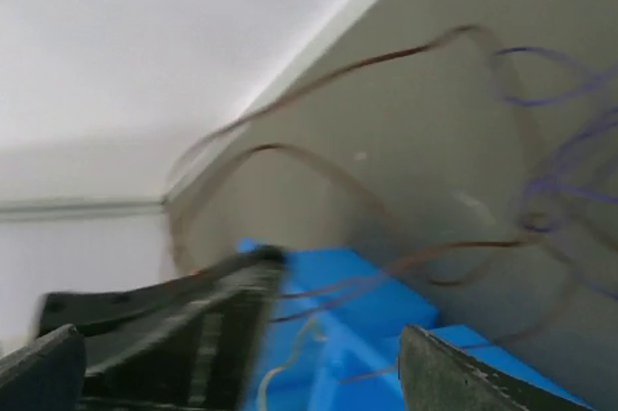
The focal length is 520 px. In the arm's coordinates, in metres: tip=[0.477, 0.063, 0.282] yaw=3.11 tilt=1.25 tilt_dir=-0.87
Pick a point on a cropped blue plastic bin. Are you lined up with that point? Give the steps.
Cropped blue plastic bin: at (382, 311)
Spot straight below the gripper: right of the image
Gap right in the image ≈ -0.177 m
Gap up in the image ≈ -0.038 m
Image right, in the arm's axes = (cos(yaw), sin(yaw)) = (cos(3.11), sin(3.11)) = (-1.000, 0.032)
Image up, in the arm's axes = (-sin(yaw), cos(yaw)) = (-0.032, -1.000)
Move = gap right × image right + gap up × image up = -0.177 × (-1.000, 0.032) + (-0.038) × (-0.032, -1.000) = (0.178, 0.032) m
Target = tip + move = (0.477, 0.063) + (0.178, 0.032) = (0.655, 0.095) m
Length of the move = √(0.178² + 0.032²) = 0.181 m
Lined up (within 0.02 m)? 0.181 ≥ 0.02, so no
